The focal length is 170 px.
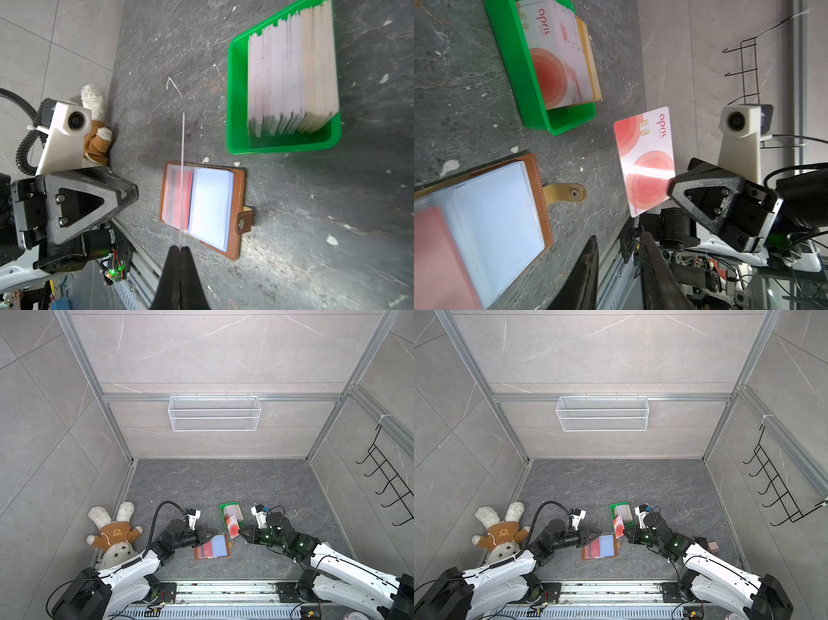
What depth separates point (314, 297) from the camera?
0.17 meters

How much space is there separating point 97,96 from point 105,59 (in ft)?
0.80

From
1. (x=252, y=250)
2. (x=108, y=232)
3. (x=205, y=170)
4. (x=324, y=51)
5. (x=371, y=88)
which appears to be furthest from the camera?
(x=108, y=232)

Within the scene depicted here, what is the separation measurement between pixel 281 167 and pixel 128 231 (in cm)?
35.1

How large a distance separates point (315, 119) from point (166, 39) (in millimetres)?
357

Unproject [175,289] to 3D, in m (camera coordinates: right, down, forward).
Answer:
(-0.012, 0.047, 0.063)

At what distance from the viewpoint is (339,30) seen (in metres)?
0.19

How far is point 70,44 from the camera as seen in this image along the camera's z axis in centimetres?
53.1

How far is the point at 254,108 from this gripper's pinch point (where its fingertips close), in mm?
137

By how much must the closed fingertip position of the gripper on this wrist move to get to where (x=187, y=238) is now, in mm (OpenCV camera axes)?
(-17, 75, 182)

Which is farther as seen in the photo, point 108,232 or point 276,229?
point 108,232

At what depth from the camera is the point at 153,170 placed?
0.35 m

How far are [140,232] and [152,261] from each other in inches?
2.37

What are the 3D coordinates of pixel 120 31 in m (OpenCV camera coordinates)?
(-0.301, -0.403, 0.567)

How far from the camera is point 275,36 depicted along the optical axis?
0.17 metres

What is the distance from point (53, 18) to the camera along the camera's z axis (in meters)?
0.49

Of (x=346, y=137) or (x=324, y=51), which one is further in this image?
(x=346, y=137)

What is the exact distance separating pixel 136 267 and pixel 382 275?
0.36m

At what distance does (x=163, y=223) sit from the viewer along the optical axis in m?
0.31

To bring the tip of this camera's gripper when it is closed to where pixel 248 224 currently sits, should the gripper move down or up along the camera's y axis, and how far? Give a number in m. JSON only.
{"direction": "down", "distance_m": 0.020}

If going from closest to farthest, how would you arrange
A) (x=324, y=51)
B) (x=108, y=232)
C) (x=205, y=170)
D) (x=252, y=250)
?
(x=324, y=51) < (x=252, y=250) < (x=205, y=170) < (x=108, y=232)

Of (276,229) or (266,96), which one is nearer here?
(266,96)

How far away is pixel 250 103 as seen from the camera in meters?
0.18

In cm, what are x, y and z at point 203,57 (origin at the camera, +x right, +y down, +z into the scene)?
(-1.0, -15.6, 30.1)

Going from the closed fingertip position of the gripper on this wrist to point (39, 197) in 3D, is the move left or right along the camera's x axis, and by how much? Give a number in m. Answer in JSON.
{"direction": "left", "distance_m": 0.149}

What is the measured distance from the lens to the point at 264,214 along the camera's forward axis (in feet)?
0.69

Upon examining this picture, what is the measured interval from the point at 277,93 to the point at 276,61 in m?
0.03
